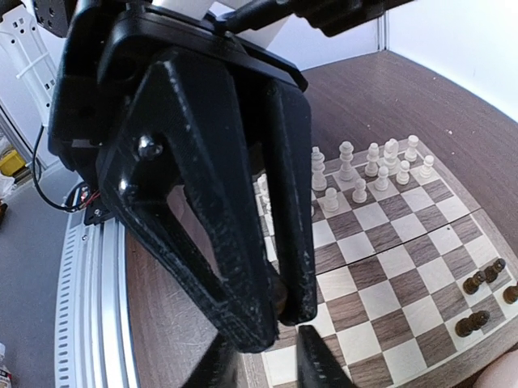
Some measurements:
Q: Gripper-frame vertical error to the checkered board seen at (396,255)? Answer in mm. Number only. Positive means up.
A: -63
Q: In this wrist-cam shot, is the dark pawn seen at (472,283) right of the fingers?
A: Yes
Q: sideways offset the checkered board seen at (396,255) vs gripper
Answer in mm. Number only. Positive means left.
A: -125
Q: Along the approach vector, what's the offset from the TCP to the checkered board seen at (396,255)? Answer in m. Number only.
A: 0.129
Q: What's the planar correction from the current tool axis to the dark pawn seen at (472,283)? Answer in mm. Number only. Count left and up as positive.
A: -182, -61
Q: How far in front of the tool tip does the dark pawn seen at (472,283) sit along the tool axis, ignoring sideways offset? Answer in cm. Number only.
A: 7.4
